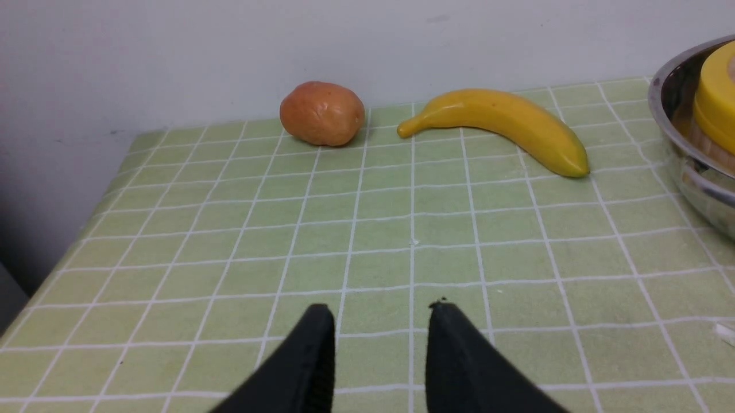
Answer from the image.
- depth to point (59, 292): 35.8 cm
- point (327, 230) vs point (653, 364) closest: Point (653, 364)
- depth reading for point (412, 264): 33.1 cm
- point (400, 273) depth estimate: 32.6 cm
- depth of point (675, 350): 25.9 cm
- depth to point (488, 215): 35.9 cm
